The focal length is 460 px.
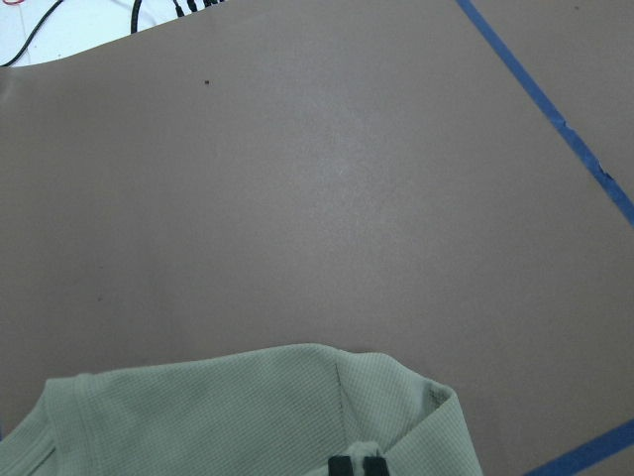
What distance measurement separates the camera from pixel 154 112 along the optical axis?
34.2cm

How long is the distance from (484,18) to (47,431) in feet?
1.346

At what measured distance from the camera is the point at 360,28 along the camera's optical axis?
364 mm

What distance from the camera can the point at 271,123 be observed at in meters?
0.331

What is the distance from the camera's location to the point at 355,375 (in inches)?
9.69

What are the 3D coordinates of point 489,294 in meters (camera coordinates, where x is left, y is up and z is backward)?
(-0.101, -0.034, -0.268)

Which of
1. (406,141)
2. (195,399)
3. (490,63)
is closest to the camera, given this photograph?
(195,399)

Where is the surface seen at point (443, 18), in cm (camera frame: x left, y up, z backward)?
(-9.9, 17.3, -36.2)

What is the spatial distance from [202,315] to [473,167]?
198mm

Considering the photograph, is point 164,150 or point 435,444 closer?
point 435,444

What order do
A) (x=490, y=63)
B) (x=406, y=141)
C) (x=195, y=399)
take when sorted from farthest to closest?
(x=490, y=63) > (x=406, y=141) > (x=195, y=399)

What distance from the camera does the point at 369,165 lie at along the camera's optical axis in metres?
0.310

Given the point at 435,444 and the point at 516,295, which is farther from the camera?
the point at 516,295

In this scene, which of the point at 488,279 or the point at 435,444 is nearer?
the point at 435,444

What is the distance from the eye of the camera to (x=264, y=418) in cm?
24.7

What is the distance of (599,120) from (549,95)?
0.037 metres

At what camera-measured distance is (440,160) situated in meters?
0.309

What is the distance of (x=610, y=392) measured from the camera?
24.2 cm

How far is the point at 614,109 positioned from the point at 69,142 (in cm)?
38.8

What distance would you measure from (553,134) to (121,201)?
297 mm

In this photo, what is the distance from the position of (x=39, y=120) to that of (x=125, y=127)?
0.230 feet

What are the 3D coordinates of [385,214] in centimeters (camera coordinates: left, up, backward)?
(-4.3, 1.4, -29.4)

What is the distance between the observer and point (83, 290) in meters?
0.286
